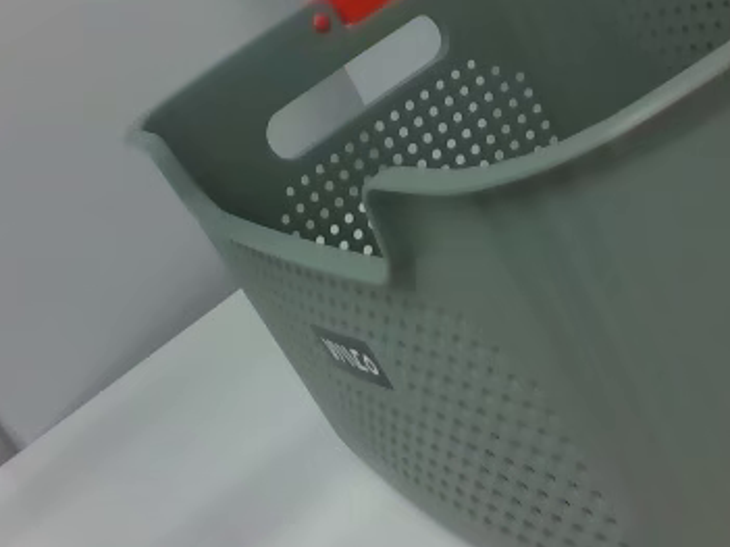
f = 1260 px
Q: The surface at (649, 273) vs the surface at (186, 196): is the first one nearer the camera? Answer yes or no.
A: yes
Q: Depth to the bin at (618, 350), please. (in centimetres)
A: about 32.7 cm
Q: Which of the surface at (298, 73) and the surface at (477, 362) is at the front, depth-wise?
A: the surface at (477, 362)
Q: Distance of the bin at (618, 350) relative to the surface at (186, 196) in centimetres?
A: about 25.2 cm
Q: Quick one: depth of the surface at (448, 198) in centimetres?
A: about 31.6 cm
Q: What distance is the surface at (113, 292) from the camera at in centimetres?
A: about 87.7 cm
Q: Is the surface at (111, 392) more distant from the camera than 44 cm? Answer yes or no.
A: yes
